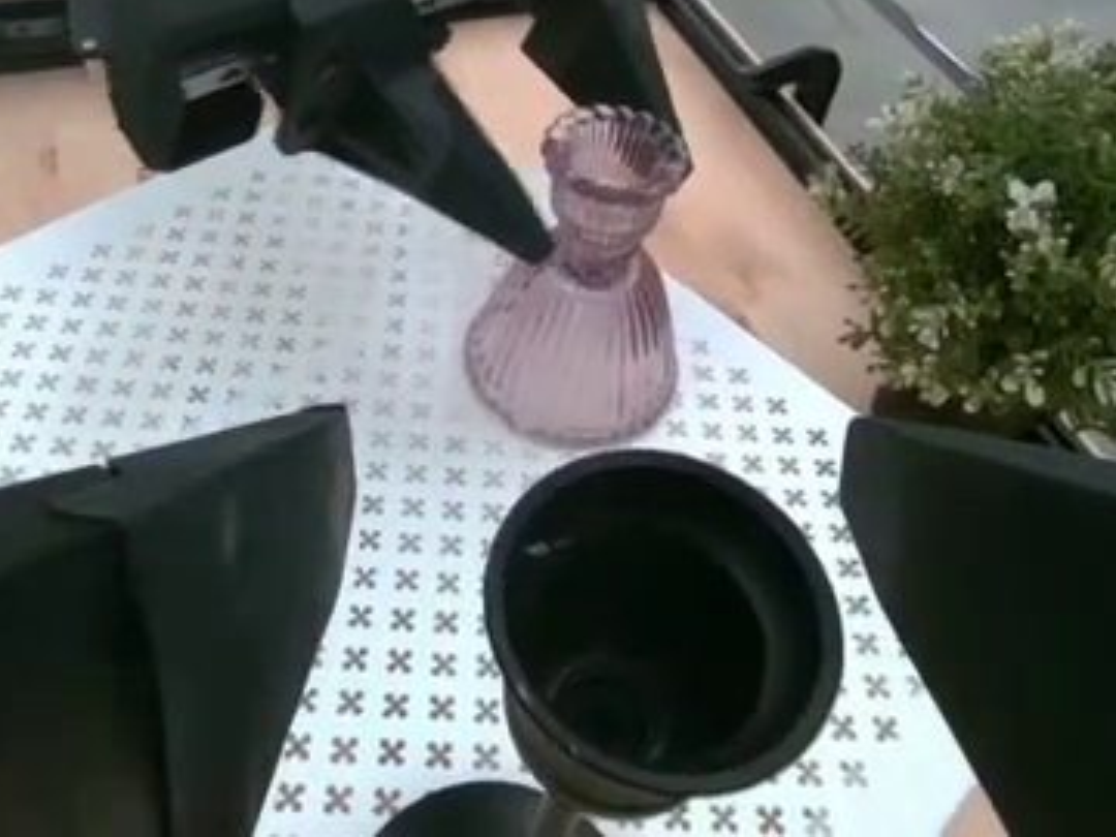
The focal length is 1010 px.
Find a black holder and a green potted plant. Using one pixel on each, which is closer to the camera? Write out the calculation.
Black holder: pixel (593, 568), depth ≈ 10.4 cm
Green potted plant: pixel (1089, 230), depth ≈ 37.3 cm
Compare the depths: 10.4 < 37.3
Closer: black holder
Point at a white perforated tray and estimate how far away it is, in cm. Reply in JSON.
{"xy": [255, 289], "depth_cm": 33.7}
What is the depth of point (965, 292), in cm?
38.9
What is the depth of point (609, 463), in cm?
9.8
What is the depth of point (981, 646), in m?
0.082
